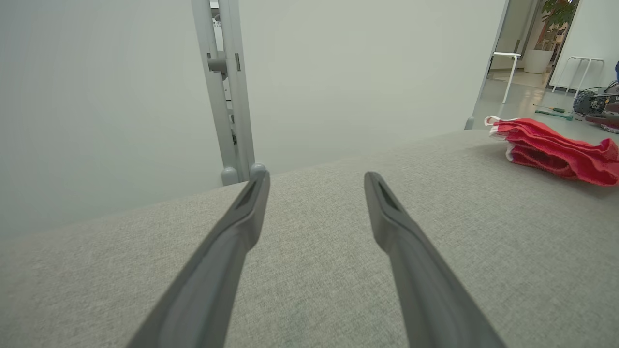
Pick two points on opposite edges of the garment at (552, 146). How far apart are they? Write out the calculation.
Actual size ≈ 5.2 cm
Endpoints: (546, 171), (556, 132)
Size in the image = √((556 − 546)² + (171 − 132)²) = 40 px
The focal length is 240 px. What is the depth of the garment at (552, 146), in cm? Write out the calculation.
Distance from the camera = focal length × actual size / size in the image = 240 × 5.2 / 40 = 31.2 cm
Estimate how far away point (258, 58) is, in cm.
50.7
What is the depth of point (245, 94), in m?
0.528
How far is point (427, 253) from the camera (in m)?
0.065
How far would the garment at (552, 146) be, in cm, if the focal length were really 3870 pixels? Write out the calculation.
Distance from the camera = focal length × actual size / size in the image = 3870 × 5.2 / 40 = 503.1 cm
